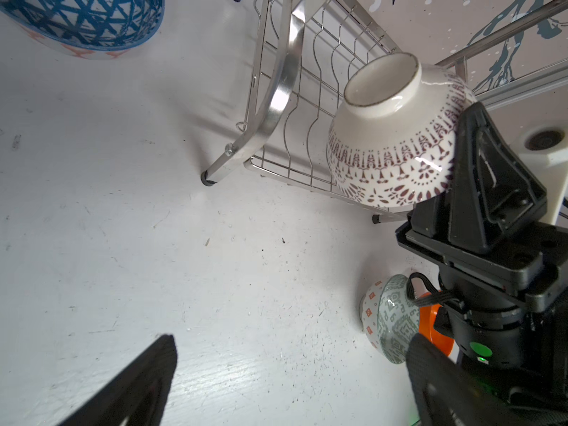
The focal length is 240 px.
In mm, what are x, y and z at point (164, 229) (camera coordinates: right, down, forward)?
(-113, 14, 232)

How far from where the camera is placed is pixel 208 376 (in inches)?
9.65

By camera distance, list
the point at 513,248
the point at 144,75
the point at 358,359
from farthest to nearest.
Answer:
the point at 358,359 > the point at 144,75 > the point at 513,248

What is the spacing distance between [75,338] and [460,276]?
0.294 meters

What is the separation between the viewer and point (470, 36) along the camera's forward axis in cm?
52.0

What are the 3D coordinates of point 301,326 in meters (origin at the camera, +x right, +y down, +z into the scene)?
(0.024, 0.139, 0.319)

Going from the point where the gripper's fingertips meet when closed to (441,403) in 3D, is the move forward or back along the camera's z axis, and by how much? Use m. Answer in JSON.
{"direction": "back", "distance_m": 0.019}

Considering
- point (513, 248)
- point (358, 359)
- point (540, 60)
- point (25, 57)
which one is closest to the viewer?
point (513, 248)

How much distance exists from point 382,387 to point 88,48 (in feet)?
1.784

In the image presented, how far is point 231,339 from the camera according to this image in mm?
262

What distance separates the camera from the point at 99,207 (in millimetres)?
205

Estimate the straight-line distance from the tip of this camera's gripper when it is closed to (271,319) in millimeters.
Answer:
210

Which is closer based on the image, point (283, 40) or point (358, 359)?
point (283, 40)

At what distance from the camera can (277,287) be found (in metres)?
0.301

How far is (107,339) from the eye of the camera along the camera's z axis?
202 millimetres

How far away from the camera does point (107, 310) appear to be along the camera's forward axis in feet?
0.665

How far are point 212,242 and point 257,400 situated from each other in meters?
0.174

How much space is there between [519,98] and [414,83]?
0.774 m

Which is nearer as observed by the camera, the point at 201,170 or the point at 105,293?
the point at 105,293

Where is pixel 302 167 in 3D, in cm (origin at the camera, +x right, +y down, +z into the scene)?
(2.7, -6.2, 34.2)

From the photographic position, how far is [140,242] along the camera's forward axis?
220mm

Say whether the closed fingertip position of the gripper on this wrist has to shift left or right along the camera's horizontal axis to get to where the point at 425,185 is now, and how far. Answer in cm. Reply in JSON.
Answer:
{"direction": "right", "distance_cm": 8.9}

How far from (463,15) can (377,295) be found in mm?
567

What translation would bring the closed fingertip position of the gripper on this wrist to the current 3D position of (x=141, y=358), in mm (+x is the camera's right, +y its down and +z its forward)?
(-49, -5, -14)

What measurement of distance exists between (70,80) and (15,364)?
7.95 inches

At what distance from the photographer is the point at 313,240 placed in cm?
34.3

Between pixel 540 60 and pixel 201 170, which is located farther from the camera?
pixel 540 60
